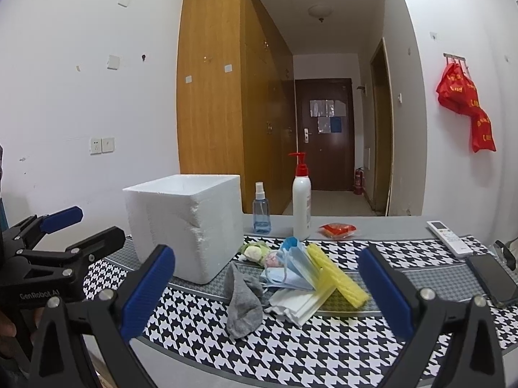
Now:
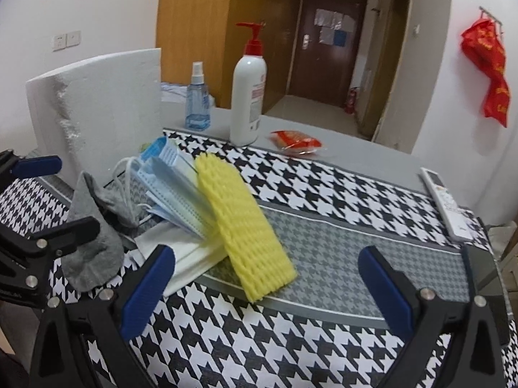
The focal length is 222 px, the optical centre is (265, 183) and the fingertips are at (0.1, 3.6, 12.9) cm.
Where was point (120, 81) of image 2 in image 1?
[224, 200]
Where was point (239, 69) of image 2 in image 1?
[296, 186]
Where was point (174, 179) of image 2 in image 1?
[301, 258]
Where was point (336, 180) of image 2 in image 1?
[372, 248]
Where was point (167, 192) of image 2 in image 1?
[299, 266]
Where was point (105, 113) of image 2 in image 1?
[218, 223]
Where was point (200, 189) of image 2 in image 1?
[313, 262]
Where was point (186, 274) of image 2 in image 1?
[308, 312]
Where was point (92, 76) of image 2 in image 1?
[213, 197]
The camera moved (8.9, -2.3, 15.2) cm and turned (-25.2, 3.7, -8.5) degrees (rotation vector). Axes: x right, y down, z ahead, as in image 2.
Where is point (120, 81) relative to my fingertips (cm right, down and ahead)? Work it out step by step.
Match in image 1: (224, 200)
Lens distortion: too large to triangulate
Estimated depth ≈ 21.0 cm
Right of the camera ≈ -18.0 cm
Down from the camera ≈ -12.5 cm
Offset = (right, down, depth) - fingertips = (-18.0, -12.5, 21.0) - (0.1, 3.6, 12.9) = (-18.1, -16.1, 8.1) cm
Is that point where the fingertips would close? no
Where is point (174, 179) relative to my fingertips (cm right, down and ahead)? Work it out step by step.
Match in image 1: (301, 258)
Lens distortion: too large to triangulate
Estimated depth ≈ 14.7 cm
Right of the camera ≈ -6.5 cm
Down from the camera ≈ -0.2 cm
Offset = (right, down, depth) - fingertips = (-6.5, -0.2, 14.7) - (0.1, 3.6, 12.9) = (-6.6, -3.8, 1.8) cm
Is that point where the fingertips would close? no
